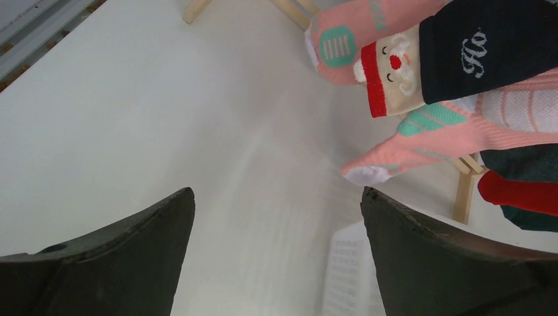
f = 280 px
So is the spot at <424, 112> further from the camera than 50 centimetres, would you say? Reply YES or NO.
NO

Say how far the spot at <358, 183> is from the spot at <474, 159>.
Around 32.7 centimetres.

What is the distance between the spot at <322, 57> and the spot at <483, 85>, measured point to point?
~19.6 centimetres

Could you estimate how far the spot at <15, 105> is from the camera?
27.6 centimetres, roughly.

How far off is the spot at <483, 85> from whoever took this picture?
Roughly 18.7 centimetres from the viewpoint.

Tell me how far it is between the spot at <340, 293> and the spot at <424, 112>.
approx 25.6 centimetres

